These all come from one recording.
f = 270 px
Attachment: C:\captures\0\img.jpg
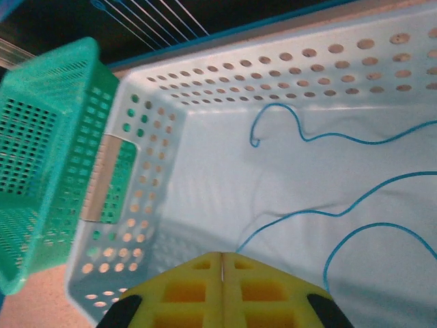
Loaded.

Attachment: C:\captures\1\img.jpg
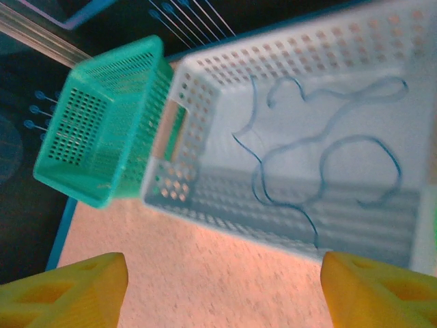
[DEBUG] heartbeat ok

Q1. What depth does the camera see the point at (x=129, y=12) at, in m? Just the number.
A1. 0.472

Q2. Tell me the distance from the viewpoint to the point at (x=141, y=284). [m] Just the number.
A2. 0.416

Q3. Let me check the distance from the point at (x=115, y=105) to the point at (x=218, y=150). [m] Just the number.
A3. 0.368

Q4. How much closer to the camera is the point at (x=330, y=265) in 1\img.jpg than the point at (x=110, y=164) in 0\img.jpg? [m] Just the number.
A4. 0.159

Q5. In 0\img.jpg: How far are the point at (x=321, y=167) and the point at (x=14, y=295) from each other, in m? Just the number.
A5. 0.570

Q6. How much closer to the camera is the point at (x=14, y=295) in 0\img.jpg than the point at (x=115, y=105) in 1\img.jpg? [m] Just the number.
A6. 0.159

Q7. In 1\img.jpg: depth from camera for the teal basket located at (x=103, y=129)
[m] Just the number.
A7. 0.632

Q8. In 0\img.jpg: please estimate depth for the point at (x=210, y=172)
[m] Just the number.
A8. 0.266

